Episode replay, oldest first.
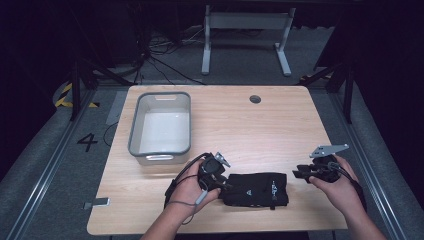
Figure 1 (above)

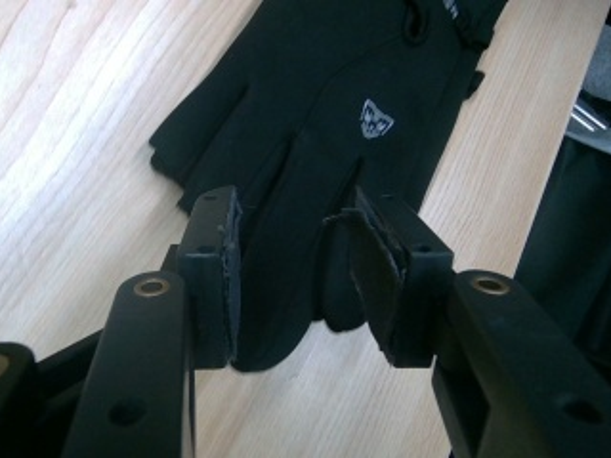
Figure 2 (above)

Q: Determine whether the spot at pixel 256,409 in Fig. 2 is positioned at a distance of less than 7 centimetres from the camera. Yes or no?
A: no
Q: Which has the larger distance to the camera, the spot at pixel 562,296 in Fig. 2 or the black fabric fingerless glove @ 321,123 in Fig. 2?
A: the spot at pixel 562,296 in Fig. 2
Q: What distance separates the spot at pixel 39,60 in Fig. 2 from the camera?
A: 15.9 centimetres
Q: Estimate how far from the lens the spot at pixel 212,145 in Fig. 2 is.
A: 15.9 centimetres
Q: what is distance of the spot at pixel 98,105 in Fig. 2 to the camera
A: 16.3 centimetres
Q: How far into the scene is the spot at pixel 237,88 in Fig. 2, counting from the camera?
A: 16.6 centimetres
